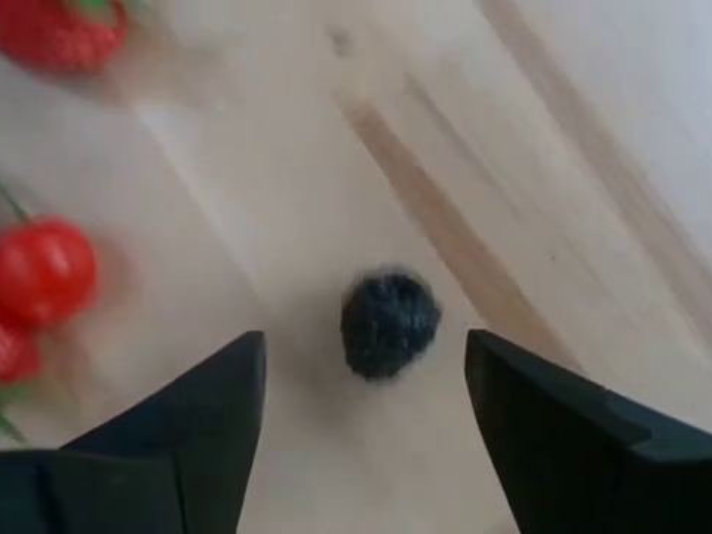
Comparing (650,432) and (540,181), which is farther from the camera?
(540,181)

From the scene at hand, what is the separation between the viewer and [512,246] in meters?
0.130

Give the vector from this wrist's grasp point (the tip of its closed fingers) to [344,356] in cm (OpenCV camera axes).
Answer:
(-0.7, 0.5, 1.9)

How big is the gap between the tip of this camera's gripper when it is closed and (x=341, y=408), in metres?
0.028

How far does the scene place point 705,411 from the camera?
0.133 meters

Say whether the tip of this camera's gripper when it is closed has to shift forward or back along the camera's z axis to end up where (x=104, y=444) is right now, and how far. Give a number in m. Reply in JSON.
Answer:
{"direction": "back", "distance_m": 0.052}

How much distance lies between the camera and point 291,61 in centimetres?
12.7

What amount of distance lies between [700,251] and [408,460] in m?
0.095

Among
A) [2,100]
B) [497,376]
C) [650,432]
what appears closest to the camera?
[650,432]

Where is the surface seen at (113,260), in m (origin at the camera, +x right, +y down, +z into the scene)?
(-0.066, -0.002, 0.126)

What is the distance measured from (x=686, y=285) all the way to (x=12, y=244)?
0.550 feet

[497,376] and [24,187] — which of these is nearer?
[497,376]

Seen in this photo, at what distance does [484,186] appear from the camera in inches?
5.10

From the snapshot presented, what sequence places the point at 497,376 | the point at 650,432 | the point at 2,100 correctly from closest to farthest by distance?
the point at 650,432 < the point at 497,376 < the point at 2,100

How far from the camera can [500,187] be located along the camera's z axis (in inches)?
5.11

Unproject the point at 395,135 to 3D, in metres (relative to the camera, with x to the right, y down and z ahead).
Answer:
(0.010, -0.035, 0.128)

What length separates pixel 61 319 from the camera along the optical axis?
0.368 feet

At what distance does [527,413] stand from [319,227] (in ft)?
0.228

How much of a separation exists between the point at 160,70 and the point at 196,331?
0.232 feet

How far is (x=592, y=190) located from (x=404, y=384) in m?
0.071

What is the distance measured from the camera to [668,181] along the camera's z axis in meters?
0.132

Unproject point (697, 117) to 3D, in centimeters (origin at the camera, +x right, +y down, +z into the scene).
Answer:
(9.0, -3.9, 13.2)

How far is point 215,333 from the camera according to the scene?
127 millimetres

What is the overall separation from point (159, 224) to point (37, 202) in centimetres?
3.4

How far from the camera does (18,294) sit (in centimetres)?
10.3

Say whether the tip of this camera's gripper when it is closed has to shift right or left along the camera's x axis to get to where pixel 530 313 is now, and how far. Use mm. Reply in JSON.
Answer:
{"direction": "right", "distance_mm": 43}
